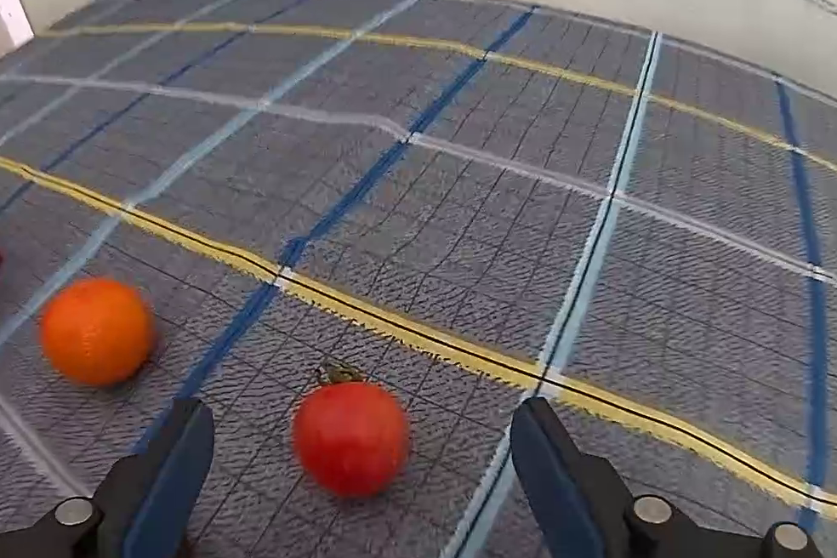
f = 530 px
**Question:** Quick one: is the red tomato under 5 cm wide?
**Answer:** yes

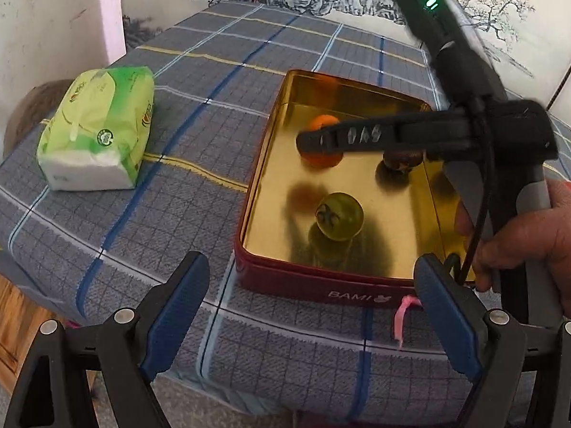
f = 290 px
**Question:** Quick one: is the green fruit @ [339, 216] under 7.4 cm wide?
**Answer:** yes

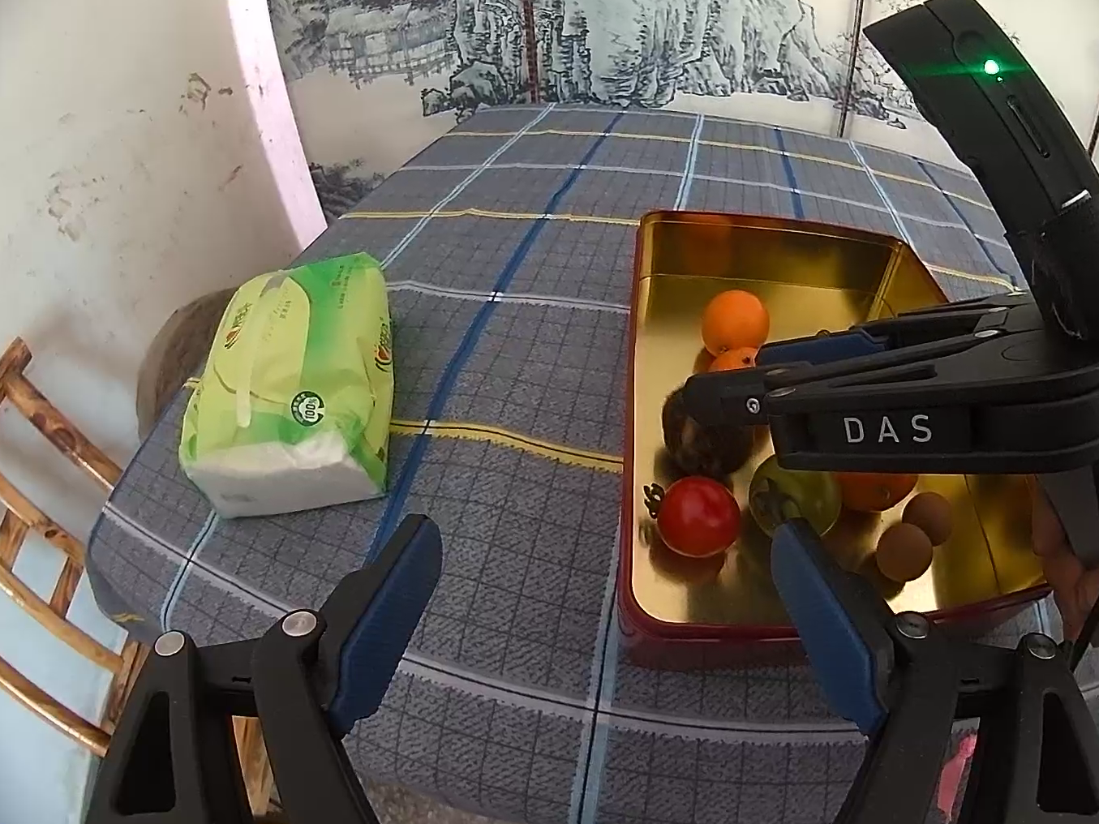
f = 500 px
**Question:** Quick one: is the red fruit @ [694, 512] under 6 cm wide?
**Answer:** yes

